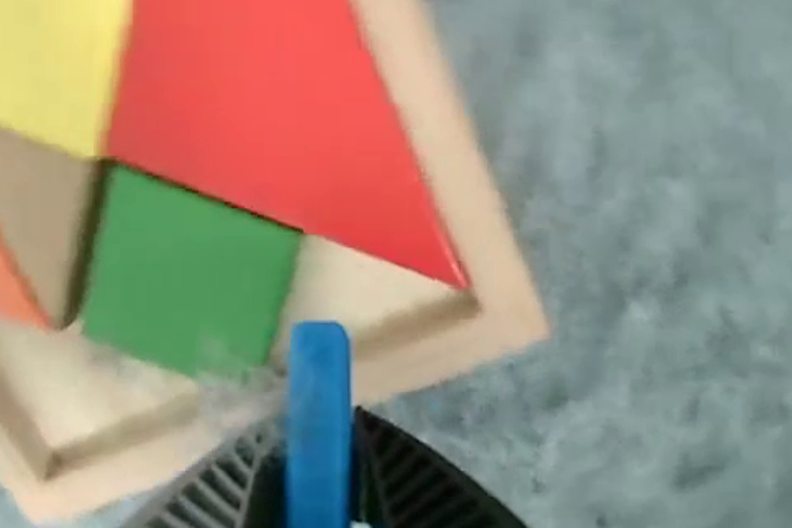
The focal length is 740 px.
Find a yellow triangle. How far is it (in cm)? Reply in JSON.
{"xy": [7, 30], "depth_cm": 12.6}
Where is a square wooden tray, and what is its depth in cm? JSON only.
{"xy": [489, 259], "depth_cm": 13.1}
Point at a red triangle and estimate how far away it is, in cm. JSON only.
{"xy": [269, 94], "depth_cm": 12.4}
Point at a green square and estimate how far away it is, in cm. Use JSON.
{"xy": [187, 274], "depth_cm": 13.8}
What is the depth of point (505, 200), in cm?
13.6
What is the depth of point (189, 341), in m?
0.144
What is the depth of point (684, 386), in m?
0.146
